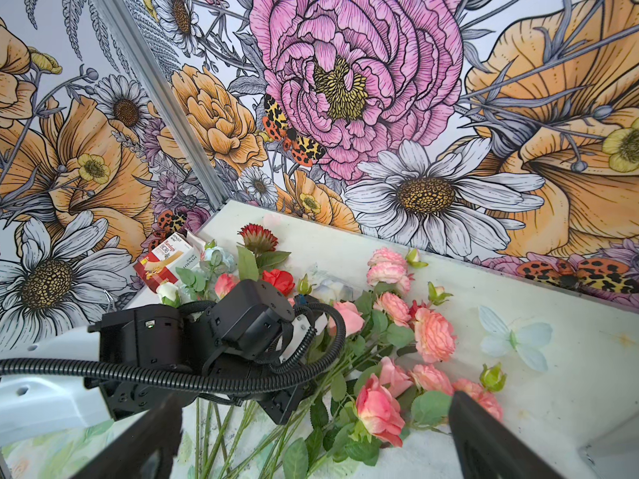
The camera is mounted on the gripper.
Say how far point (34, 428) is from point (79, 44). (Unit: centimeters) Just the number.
63.3
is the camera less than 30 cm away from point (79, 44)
no
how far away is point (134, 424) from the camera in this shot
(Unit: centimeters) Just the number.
7.3
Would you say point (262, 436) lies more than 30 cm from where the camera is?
yes
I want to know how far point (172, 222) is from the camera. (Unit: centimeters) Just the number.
75.7
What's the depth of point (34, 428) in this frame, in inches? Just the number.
7.1
